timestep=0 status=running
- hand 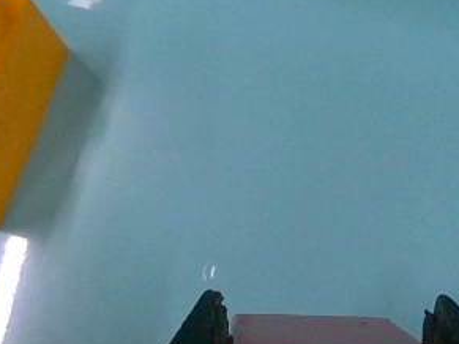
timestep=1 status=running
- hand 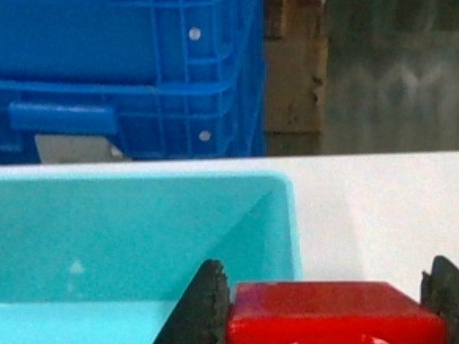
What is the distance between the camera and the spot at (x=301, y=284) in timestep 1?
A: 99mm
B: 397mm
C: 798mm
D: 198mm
A
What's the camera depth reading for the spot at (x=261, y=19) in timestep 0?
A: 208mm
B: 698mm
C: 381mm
A
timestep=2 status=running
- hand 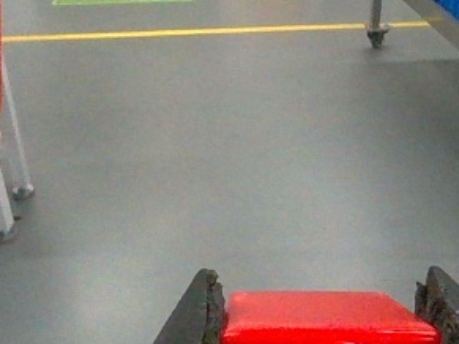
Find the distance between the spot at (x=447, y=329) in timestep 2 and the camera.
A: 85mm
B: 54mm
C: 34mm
A
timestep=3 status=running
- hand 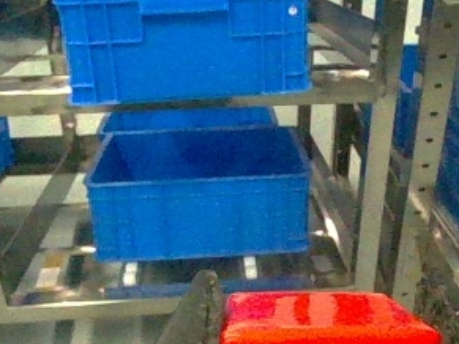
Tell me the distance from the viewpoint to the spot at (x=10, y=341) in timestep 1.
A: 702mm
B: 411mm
B
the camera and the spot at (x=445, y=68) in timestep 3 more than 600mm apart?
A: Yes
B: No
A
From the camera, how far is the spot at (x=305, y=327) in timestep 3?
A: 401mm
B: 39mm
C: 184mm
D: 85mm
D
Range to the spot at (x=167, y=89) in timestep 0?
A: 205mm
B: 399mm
A
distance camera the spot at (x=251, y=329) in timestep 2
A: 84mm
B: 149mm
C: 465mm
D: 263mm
A
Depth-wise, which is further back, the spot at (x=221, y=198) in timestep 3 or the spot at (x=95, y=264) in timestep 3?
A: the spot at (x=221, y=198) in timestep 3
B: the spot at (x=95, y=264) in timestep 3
B
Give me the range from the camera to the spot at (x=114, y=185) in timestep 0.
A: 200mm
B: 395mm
A
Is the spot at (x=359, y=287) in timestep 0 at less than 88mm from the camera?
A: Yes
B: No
B
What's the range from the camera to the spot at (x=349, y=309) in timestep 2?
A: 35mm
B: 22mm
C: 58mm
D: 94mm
D
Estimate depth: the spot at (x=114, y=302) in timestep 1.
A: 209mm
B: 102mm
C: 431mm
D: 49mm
C
